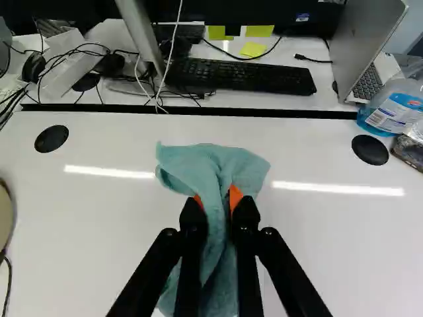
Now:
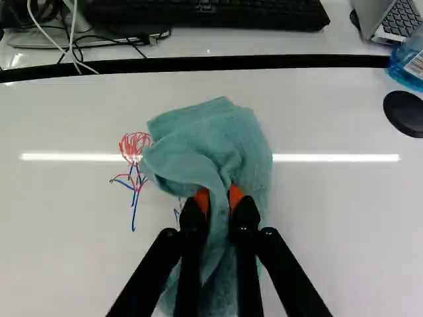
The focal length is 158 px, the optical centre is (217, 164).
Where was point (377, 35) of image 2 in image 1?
[348, 99]
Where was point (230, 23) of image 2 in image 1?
[253, 89]
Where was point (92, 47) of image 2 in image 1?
[167, 97]
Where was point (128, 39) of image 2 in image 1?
[190, 94]
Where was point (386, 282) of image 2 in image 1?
[350, 251]
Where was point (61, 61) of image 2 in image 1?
[147, 104]
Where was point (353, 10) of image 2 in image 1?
[335, 81]
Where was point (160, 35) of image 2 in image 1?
[210, 93]
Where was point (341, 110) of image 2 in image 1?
[322, 145]
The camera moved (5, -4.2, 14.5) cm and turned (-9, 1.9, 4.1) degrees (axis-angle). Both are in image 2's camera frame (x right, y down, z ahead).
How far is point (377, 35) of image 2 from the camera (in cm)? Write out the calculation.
Match in image 1: (348, 99)
Lens distortion: too large to triangulate
Depth ≈ 26.8 cm
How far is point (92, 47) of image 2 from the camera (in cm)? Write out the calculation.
Match in image 1: (167, 97)
Lens distortion: small
Corrected for the turn = (167, 97) rotated by (9, -1.9, -4.1) degrees = (151, 69)
Shift in x = 151 - 92 = 59 px
Pixels from centre = 151 - 217 = -66 px
Depth = (focal length * move right - pixels from centre * move ahead) / shift = (158 * 5 - (-66) * 14.5) / 59 = (790 - (-957)) / 59 = 1747 / 59 = 29.6 cm
